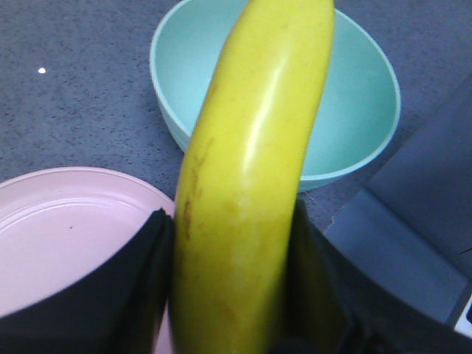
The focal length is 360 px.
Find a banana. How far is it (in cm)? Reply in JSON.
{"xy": [243, 162], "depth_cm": 10.5}
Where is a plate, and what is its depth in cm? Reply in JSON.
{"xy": [68, 217], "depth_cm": 27.7}
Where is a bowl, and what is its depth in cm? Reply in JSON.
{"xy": [358, 114], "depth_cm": 31.5}
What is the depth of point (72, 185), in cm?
28.1
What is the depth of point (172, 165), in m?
0.322
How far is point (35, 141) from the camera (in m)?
0.309
